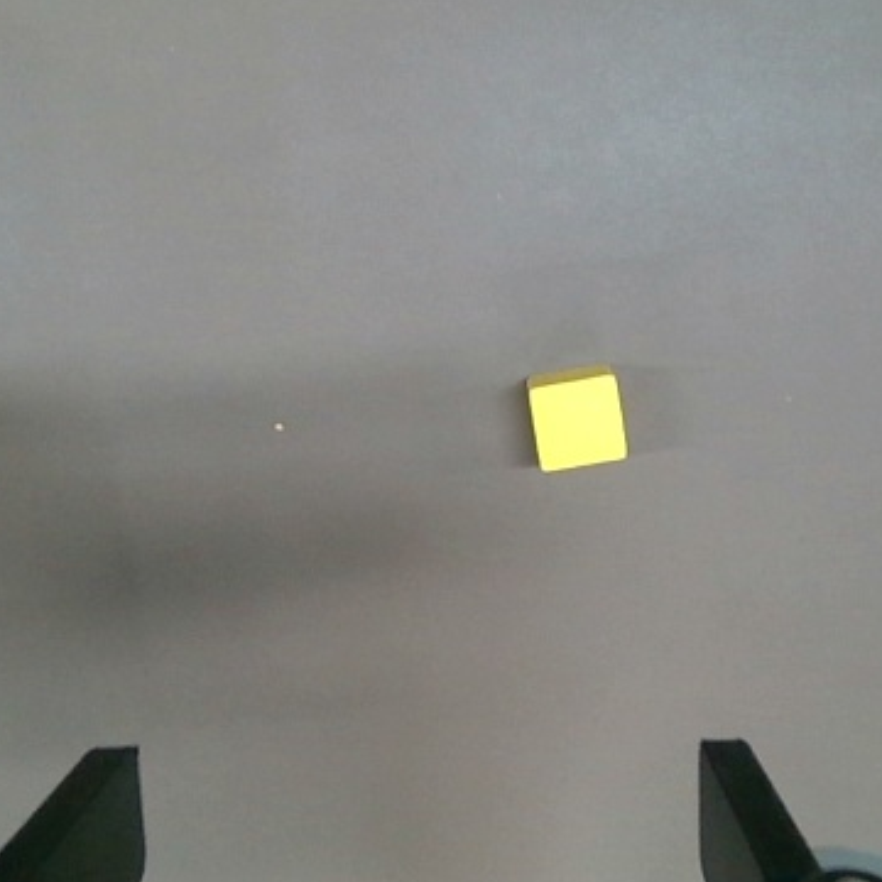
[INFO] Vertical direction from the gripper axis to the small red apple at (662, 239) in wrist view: small red apple not visible
